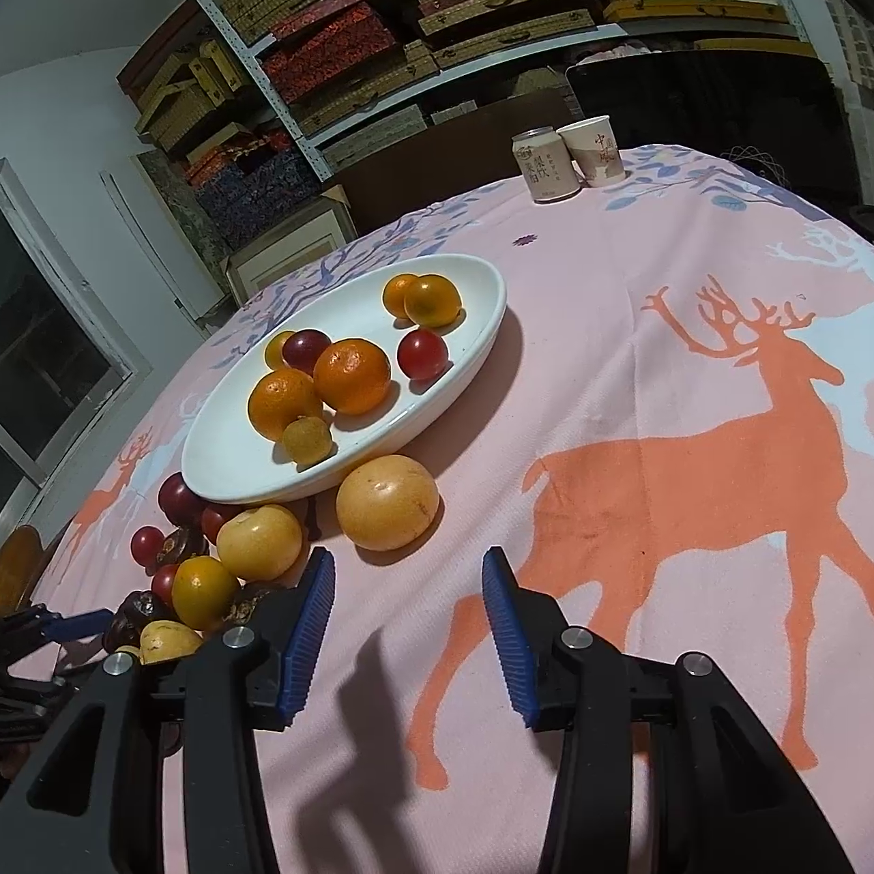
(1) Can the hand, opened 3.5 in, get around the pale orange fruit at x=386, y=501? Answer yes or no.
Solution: yes
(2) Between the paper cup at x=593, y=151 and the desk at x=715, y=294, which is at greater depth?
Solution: the paper cup
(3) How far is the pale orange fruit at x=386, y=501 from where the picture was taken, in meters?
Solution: 0.164 m
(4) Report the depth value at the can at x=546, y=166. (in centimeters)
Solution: 38.6 cm
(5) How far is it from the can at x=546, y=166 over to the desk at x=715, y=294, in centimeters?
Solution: 31.9 cm
